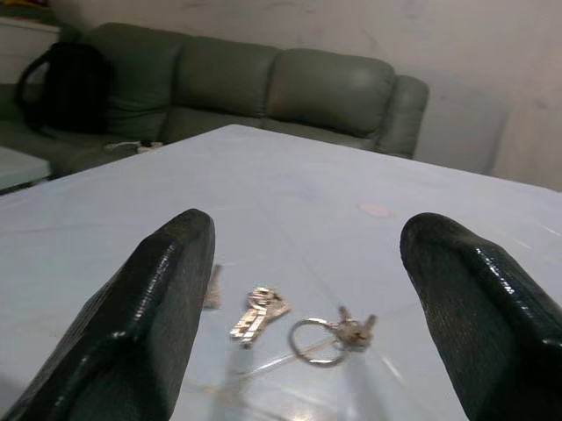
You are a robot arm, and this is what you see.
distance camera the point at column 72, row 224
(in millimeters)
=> about 336 mm
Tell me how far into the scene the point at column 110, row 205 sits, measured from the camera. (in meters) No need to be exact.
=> about 0.38 m
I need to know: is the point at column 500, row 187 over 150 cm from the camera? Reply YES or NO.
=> NO
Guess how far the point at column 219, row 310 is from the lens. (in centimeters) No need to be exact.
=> about 26 cm
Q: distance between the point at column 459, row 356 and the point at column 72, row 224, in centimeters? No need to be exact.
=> about 35 cm
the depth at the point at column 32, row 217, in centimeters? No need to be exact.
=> about 33 cm
